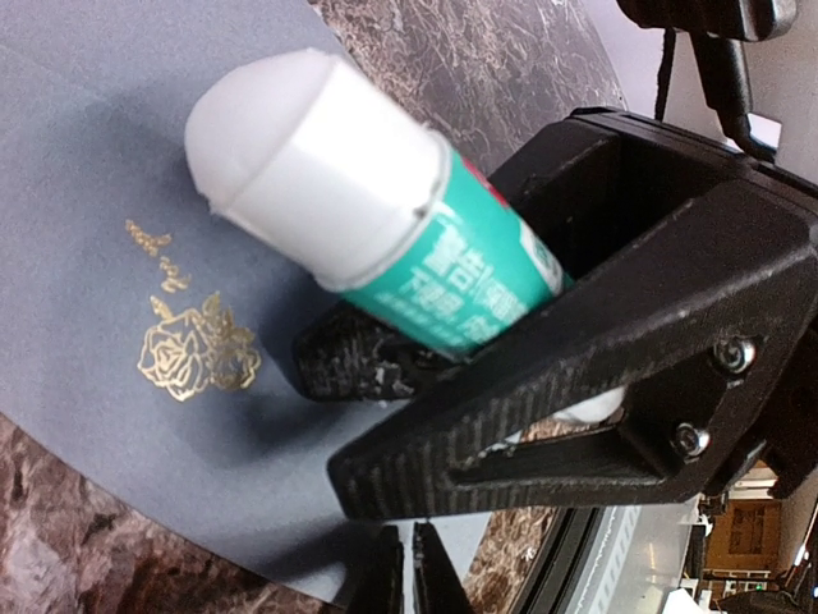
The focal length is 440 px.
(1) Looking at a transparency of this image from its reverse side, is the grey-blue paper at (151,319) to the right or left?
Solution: right
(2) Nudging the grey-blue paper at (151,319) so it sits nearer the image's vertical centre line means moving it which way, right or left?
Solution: right
